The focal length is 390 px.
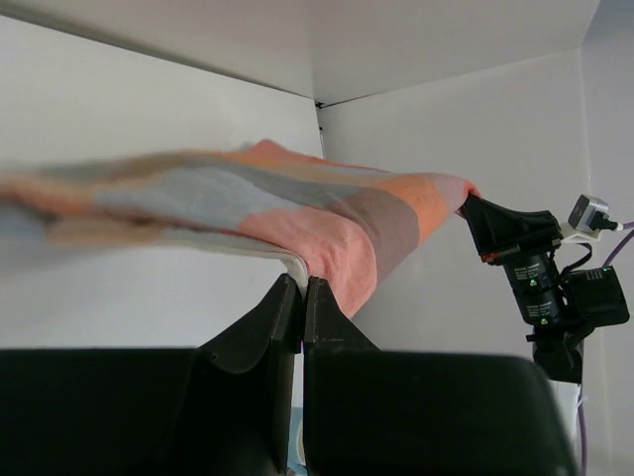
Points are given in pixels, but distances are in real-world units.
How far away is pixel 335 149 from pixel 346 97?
0.451 ft

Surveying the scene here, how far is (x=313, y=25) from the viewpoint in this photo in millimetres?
505

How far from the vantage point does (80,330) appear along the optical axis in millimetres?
416

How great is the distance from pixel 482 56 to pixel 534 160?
0.809ft

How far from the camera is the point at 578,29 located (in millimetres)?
653

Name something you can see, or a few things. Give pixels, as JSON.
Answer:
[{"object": "cloth", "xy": [257, 213]}]

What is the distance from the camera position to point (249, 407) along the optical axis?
5.2 centimetres

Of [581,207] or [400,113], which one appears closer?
[581,207]

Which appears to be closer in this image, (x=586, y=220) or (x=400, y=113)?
(x=586, y=220)

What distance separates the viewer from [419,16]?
0.523 m

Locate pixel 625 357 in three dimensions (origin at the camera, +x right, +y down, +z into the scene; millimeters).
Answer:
(630, 236, 785)

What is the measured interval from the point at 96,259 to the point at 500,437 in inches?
19.06

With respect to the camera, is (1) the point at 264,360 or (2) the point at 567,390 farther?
(2) the point at 567,390

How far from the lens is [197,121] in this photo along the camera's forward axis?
1.977ft

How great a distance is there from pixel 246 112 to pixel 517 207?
1.996 ft

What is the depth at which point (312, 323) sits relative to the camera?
9.6 centimetres

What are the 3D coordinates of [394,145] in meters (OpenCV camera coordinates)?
(0.190, -0.236, 0.952)

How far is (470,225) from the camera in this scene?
52.5 cm
